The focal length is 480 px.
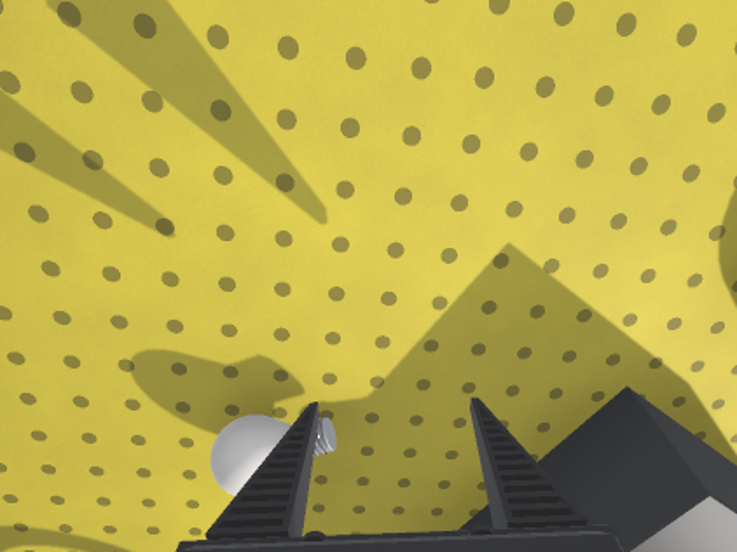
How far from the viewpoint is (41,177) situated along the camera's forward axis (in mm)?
159

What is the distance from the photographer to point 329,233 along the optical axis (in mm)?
167

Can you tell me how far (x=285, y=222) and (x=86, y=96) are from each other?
0.065m

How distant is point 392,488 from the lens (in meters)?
0.221

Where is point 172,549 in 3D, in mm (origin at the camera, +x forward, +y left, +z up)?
(235, 96, -135)

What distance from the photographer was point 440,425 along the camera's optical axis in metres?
0.205

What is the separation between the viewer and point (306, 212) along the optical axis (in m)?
0.164

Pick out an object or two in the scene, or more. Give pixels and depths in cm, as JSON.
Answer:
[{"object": "bulb", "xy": [254, 446], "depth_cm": 17.6}]

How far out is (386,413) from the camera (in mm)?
201

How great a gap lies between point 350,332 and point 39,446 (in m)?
0.140

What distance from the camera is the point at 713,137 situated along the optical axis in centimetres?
15.4

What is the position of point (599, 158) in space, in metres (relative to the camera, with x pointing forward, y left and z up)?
(0.157, -0.076, 0.038)

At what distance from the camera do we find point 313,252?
0.558 feet
